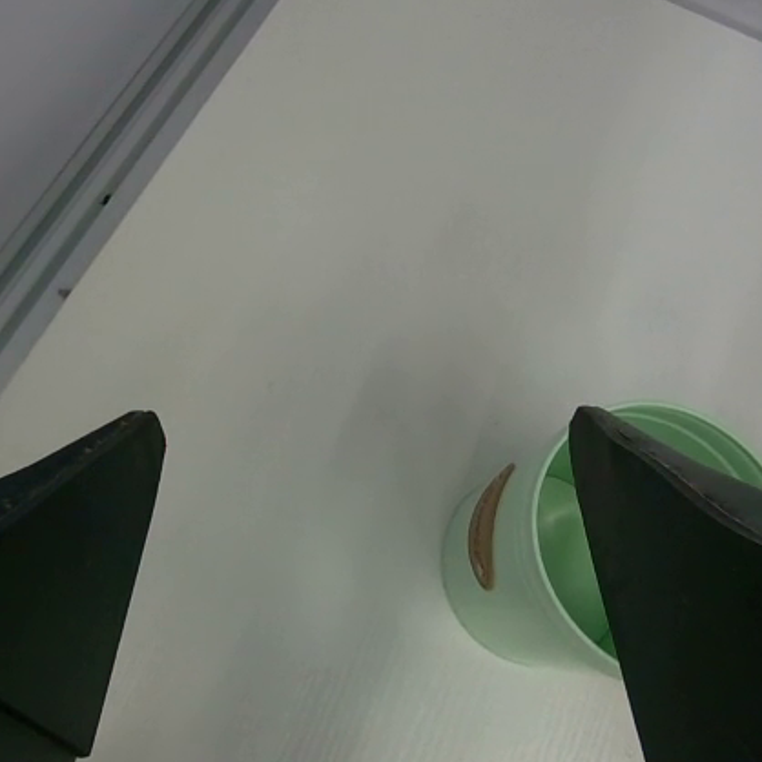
need to line the fingers up with the green cup near (569, 555), which way, left or right?

Right.

The green cup near (569, 555) — depth? No need to be exact. Write numbers in words.

Fifteen inches.

